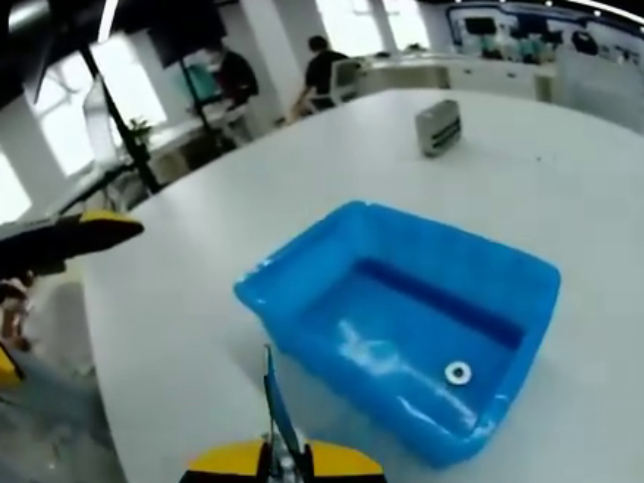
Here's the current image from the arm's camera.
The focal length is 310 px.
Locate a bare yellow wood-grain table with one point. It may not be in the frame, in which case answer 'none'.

none

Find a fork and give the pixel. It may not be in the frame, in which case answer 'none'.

none

What's the distance to the spot at (x=297, y=379) from the camera position?

18.4 centimeters.

Where in the image can you see any container? It may not be in the frame, in which case answer 'none'.

(x=388, y=332)

